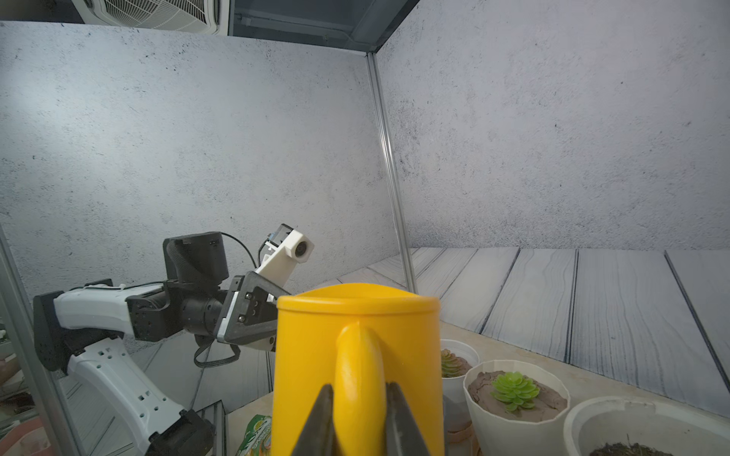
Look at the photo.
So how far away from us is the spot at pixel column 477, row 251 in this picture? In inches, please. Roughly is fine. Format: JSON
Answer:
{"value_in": 30}
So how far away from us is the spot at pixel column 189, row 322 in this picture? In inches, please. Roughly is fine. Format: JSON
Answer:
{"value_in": 13}
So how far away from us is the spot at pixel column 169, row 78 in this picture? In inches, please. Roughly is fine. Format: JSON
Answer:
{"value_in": 26}
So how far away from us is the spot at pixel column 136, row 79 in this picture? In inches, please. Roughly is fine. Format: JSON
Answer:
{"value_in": 25}
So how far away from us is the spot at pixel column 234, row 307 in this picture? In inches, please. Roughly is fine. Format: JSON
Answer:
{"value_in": 10}
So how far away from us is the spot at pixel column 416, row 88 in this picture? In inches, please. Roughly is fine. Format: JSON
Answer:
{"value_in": 32}
